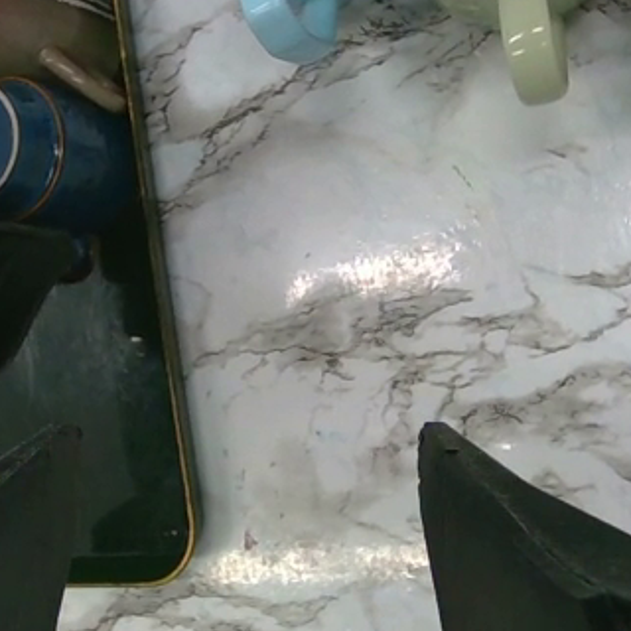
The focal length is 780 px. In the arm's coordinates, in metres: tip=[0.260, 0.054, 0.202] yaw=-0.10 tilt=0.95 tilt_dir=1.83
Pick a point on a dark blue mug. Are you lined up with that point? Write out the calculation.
Dark blue mug: pixel (22, 150)
Where the gripper would land if lowered straight down: (470, 382)
Error right in the picture ≈ -0.161 m
Error up in the picture ≈ 0.096 m
Picture right, in the arm's axes = (cos(yaw), sin(yaw)) = (cos(-0.10), sin(-0.10)) = (0.995, -0.100)
Picture up, in the arm's axes = (-sin(yaw), cos(yaw)) = (0.100, 0.995)
Move = error right · picture right + error up · picture up = -0.161 · (0.995, -0.100) + 0.096 · (0.100, 0.995) = (-0.151, 0.112) m
New position = tip + move = (0.260, 0.054) + (-0.151, 0.112) = (0.109, 0.166) m
Length of the move = √((-0.151)² + 0.112²) = 0.188 m
Lined up (within 0.02 m)? 0.188 ≥ 0.02, so no
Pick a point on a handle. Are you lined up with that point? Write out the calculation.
Handle: pixel (531, 28)
Where the gripper would land if lowered straight down: (470, 382)
Error right in the picture ≈ 0.037 m
Error up in the picture ≈ 0.110 m
Picture right, in the arm's axes = (cos(yaw), sin(yaw)) = (cos(-0.10), sin(-0.10)) = (0.995, -0.100)
Picture up, in the arm's axes = (-sin(yaw), cos(yaw)) = (0.100, 0.995)
Move = error right · picture right + error up · picture up = 0.037 · (0.995, -0.100) + 0.110 · (0.100, 0.995) = (0.048, 0.106) m
New position = tip + move = (0.260, 0.054) + (0.048, 0.106) = (0.308, 0.160) m
Length of the move = √(0.048² + 0.106²) = 0.116 m
Lined up (within 0.02 m)? 0.116 ≥ 0.02, so no
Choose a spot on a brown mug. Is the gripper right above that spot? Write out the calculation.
Brown mug: pixel (8, 16)
Where the gripper would land if lowered straight down: (470, 382)
Error right in the picture ≈ -0.175 m
Error up in the picture ≈ 0.156 m
Picture right, in the arm's axes = (cos(yaw), sin(yaw)) = (cos(-0.10), sin(-0.10)) = (0.995, -0.100)
Picture up, in the arm's axes = (-sin(yaw), cos(yaw)) = (0.100, 0.995)
Move = error right · picture right + error up · picture up = -0.175 · (0.995, -0.100) + 0.156 · (0.100, 0.995) = (-0.159, 0.173) m
New position = tip + move = (0.260, 0.054) + (-0.159, 0.173) = (0.101, 0.227) m
Length of the move = √((-0.159)² + 0.173²) = 0.235 m
Lined up (within 0.02 m)? 0.235 ≥ 0.02, so no
